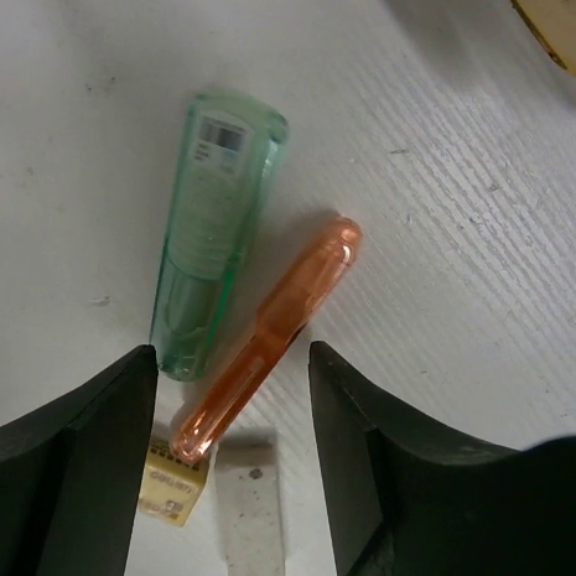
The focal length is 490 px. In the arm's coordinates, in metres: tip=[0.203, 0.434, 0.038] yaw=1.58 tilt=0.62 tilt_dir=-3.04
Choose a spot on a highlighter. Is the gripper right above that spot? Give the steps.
Highlighter: pixel (285, 311)
Where the gripper would land: (233, 352)
Offset right in the image ≈ 0.016 m
Offset up in the image ≈ 0.016 m
Image right, in the arm's axes = (cos(yaw), sin(yaw)) = (cos(1.58), sin(1.58)) = (-0.009, 1.000)
Image up, in the arm's axes = (-sin(yaw), cos(yaw)) = (-1.000, -0.009)
Move = offset right · image right + offset up · image up = 0.016 · (-0.009, 1.000) + 0.016 · (-1.000, -0.009) = (-0.016, 0.016) m
Goal = tip + move = (0.203, 0.434) + (-0.016, 0.016) = (0.187, 0.450) m
Distance to move = √((-0.016)² + 0.016²) = 0.023 m
Lined up (within 0.02 m)? 0.023 ≥ 0.02, so no
